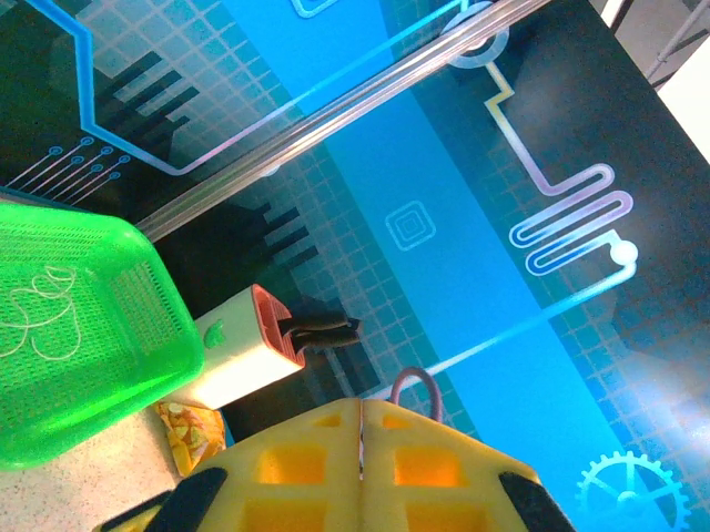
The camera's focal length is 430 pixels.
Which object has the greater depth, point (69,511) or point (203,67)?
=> My answer is point (203,67).
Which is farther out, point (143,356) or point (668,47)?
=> Probably point (668,47).
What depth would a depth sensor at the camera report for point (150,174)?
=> Maybe 75.8 cm.
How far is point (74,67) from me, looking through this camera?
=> Point (74,67) sits about 51.0 cm away.
